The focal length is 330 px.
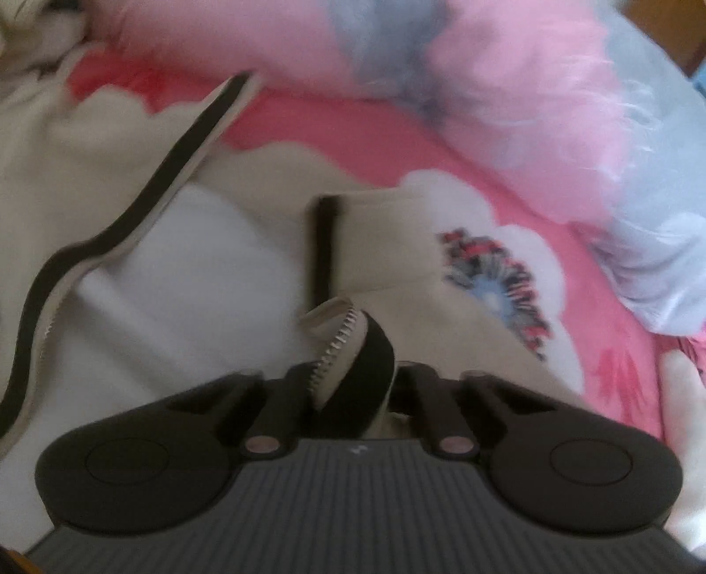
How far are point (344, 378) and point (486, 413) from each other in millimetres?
40

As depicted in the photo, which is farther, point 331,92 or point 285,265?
point 331,92

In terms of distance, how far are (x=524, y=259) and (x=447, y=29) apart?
0.20m

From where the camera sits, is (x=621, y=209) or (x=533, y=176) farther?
(x=533, y=176)

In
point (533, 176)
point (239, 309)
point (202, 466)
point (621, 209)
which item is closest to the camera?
point (202, 466)

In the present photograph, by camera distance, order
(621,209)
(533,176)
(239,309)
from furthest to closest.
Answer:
(533,176), (621,209), (239,309)

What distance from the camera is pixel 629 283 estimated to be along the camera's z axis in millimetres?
272

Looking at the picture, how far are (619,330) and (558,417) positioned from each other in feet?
0.95

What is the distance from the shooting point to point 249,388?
3.12 inches

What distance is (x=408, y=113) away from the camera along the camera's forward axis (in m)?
0.29

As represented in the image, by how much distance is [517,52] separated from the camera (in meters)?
0.18

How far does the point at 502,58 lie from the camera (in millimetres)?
188

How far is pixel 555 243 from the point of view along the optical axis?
0.28m

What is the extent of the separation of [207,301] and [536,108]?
0.25m

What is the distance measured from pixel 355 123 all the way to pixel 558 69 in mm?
171

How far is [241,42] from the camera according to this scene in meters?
0.20

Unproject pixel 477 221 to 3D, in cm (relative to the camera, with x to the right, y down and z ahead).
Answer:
(9.2, -4.4, 24.5)

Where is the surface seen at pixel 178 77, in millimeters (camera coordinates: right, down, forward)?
(-168, -185, 228)

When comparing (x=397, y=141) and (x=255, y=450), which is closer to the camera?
(x=255, y=450)

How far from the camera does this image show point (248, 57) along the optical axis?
216mm

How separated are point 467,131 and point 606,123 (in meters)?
0.13

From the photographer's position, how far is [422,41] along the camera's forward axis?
8.77 inches

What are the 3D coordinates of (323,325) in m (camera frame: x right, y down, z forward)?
(-0.015, 0.020, 0.137)
